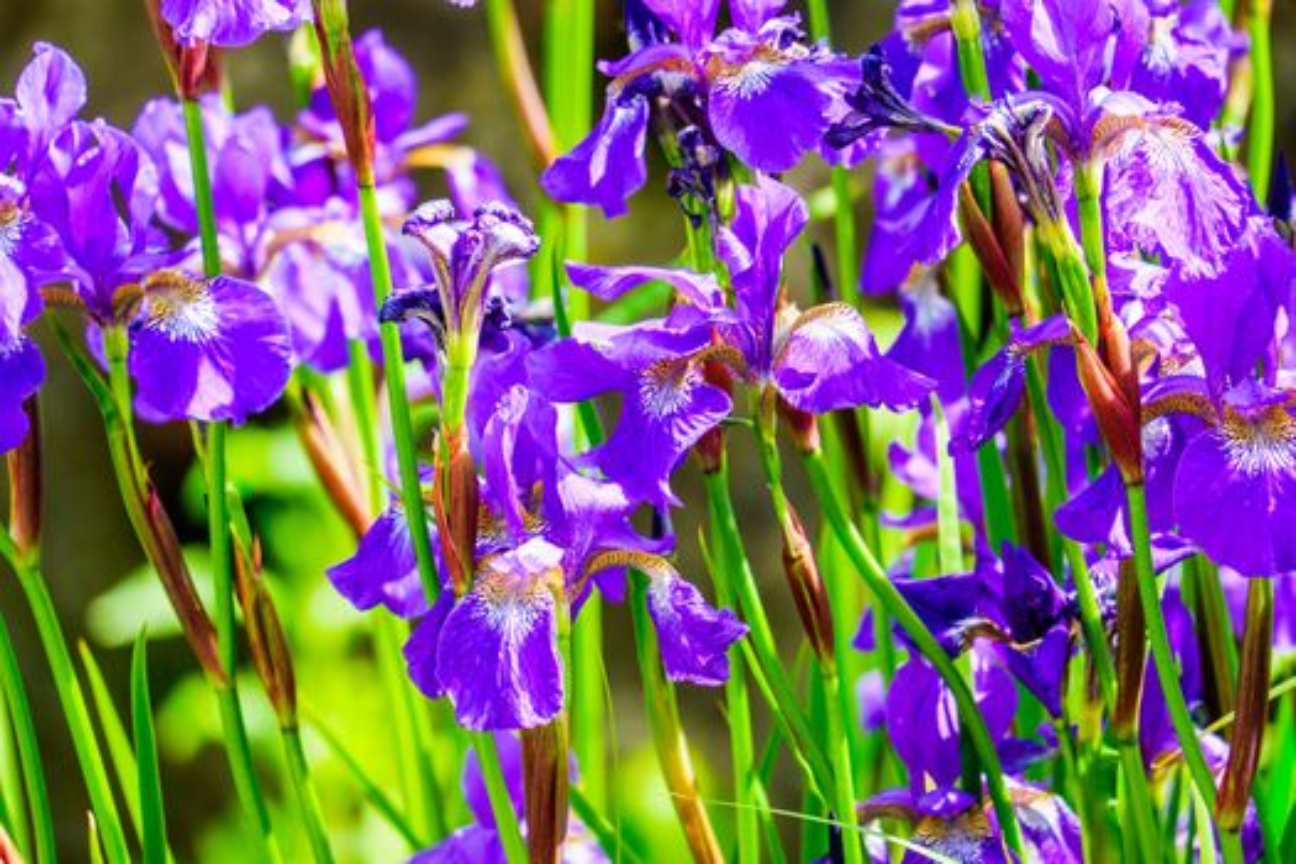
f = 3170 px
From where the picture was taken, the drooping iris petal @ (645, 398) is about 0.694 m away.
From where the picture was taken, the dried brown bud casing @ (265, 635) is about 0.764 m away.
From where the picture was taken, the purple iris flower @ (544, 573) is about 0.668 m away.
From where the picture was taken, the flower bud @ (1247, 707) is about 0.689 m away.
From where the picture was taken, the green stem @ (401, 398) is about 0.694 m away.
